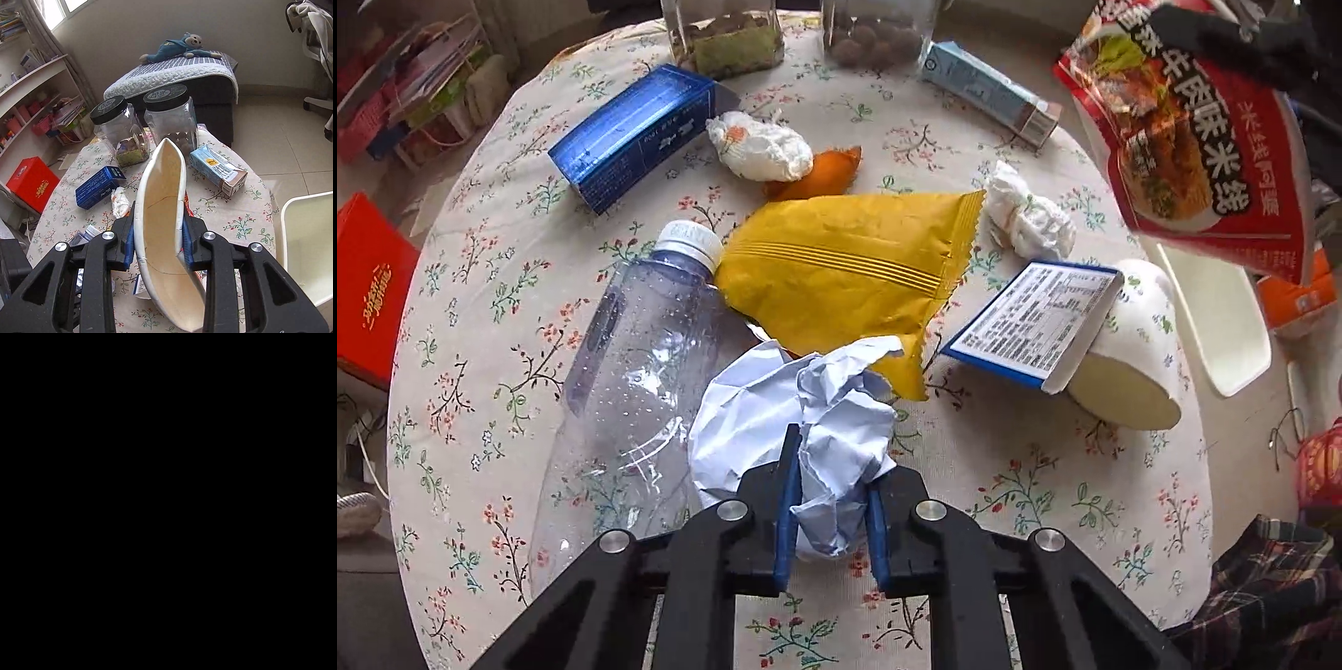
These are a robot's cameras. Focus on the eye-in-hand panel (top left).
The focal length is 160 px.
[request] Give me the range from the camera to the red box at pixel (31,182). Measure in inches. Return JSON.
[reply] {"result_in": 24.7}
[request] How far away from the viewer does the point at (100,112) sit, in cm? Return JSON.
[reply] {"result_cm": 31.3}
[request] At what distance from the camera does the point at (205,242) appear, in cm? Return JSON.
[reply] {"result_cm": 7.6}
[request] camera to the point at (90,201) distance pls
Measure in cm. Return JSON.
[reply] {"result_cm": 33.9}
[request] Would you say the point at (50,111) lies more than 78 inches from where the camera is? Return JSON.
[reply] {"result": false}
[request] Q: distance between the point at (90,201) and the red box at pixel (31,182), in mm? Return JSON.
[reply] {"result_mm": 624}
